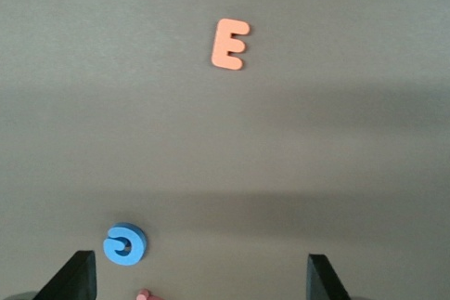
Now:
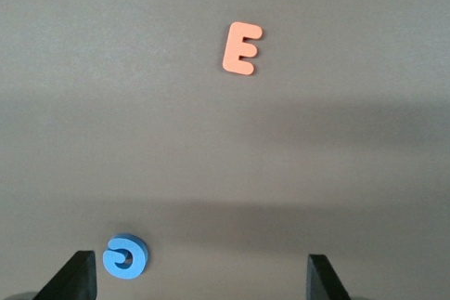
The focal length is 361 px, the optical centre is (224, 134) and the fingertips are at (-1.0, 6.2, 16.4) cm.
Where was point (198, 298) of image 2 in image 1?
[195, 282]
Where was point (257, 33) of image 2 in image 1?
[244, 29]
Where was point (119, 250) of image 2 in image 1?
[118, 238]
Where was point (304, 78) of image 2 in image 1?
[291, 71]
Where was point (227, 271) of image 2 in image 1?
[223, 257]
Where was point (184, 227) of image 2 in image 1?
[180, 215]
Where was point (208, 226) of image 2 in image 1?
[203, 214]
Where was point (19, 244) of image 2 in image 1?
[24, 234]
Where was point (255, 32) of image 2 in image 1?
[243, 28]
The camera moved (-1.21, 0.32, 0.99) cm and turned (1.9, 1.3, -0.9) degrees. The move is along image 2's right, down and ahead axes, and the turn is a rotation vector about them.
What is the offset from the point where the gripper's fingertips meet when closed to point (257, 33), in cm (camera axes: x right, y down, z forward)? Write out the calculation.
Match in image 1: (244, 29)
Lens distortion: small
With the camera's turn undone = (244, 29) rotated by (-1.9, -1.3, 0.9) degrees = (237, 42)
Shift in x = 237 − 257 = -20 px
Pixels from centre = 237 − 224 = 13 px
Depth = (focal length × move right − pixels from centre × move ahead) / shift = (361 × (-1.21) − 13 × 0.99) / (-20) = (-436.81 − 12.87) / (-20) = -449.68 / (-20) = 22.5 cm
Right of the camera = (x − centre x) × depth / focal length = (257 − 224) × 22.5 / 361 = 2.1 cm
Down from the camera = (y − centre y) × depth / focal length = (33 − 134) × 22.5 / 361 = -6.3 cm
Offset = (right, down, depth) − fingertips = (2.1, -6.3, 22.5) − (-1.0, 6.2, 16.4) = (3.1, -12.5, 6.1) cm
Between the fingers? no
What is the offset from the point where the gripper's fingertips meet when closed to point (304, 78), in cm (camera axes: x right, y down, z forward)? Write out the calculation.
Match in image 1: (291, 71)
Lens distortion: small
With the camera's turn undone = (291, 71) rotated by (-1.9, -1.3, 0.9) degrees = (283, 84)
Shift in x = 283 − 304 = -21 px
Pixels from centre = 283 − 224 = 59 px
Depth = (focal length × move right − pixels from centre × move ahead) / shift = (361 × (-1.21) − 59 × 0.99) / (-21) = (-436.81 − 58.41) / (-21) = -495.22 / (-21) = 23.6 cm
Right of the camera = (x − centre x) × depth / focal length = (304 − 224) × 23.6 / 361 = 5.2 cm
Down from the camera = (y − centre y) × depth / focal length = (78 − 134) × 23.6 / 361 = -3.7 cm
Offset = (right, down, depth) − fingertips = (5.2, -3.7, 23.6) − (-1.0, 6.2, 16.4) = (6.2, -9.9, 7.2) cm
Between the fingers? no
